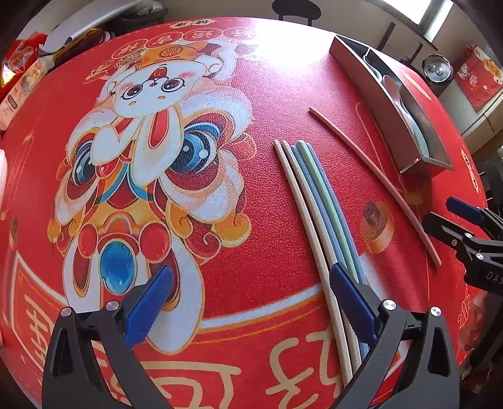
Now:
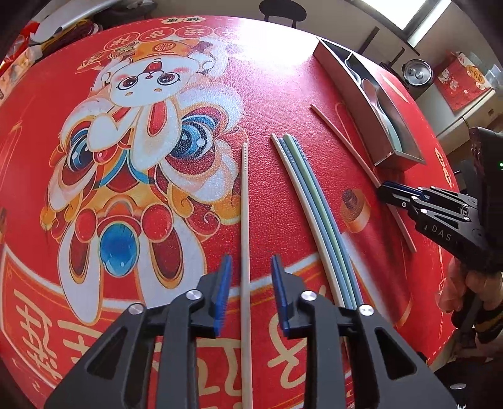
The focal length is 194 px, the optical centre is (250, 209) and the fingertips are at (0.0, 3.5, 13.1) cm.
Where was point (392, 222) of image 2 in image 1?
[416, 237]
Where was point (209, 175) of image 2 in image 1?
[211, 191]
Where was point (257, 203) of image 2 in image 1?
[264, 222]
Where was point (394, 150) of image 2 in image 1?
[421, 155]
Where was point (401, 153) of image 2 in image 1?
[429, 159]
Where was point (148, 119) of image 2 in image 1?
[150, 130]
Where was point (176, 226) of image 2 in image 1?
[174, 247]
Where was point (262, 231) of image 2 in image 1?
[268, 254]
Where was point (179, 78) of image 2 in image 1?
[184, 84]
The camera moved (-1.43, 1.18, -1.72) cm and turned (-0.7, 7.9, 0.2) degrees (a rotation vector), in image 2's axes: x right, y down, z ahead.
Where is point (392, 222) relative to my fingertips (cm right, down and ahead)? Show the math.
Same point in image 1: (416, 237)
Lens distortion: too large to triangulate
Estimated depth ≈ 17.9 cm
Right of the camera ≈ 16.4 cm
Down from the camera ≈ 1.5 cm
Offset = (right, down, depth) - fingertips = (16.4, 1.5, 17.9) - (0.0, 3.5, 13.1) = (16.4, -2.0, 4.8) cm
Between the fingers? no
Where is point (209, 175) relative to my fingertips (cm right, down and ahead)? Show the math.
Same point in image 1: (211, 191)
Lens distortion: small
Corrected for the turn = (211, 191) rotated by (0.7, -7.9, -0.2) degrees = (182, 188)
Disparity in x = 182 - 209 = -27 px
Pixels from centre = 182 - 250 = -68 px
Depth = (focal length · move right - pixels from centre · move ahead) / disparity = (194 · (-1.43) - (-68) · (-1.72)) / (-27) = (-277.42 - 116.96) / (-27) = -394.38 / (-27) = 14.6 cm
Right of the camera = (x - centre x) · depth / focal length = (209 - 250) · 14.6 / 194 = -3.1 cm
Down from the camera = (y - centre y) · depth / focal length = (175 - 209) · 14.6 / 194 = -2.6 cm
Offset = (right, down, depth) - fingertips = (-3.1, -2.6, 14.6) - (0.0, 3.5, 13.1) = (-3.1, -6.1, 1.5) cm
Between the fingers? no
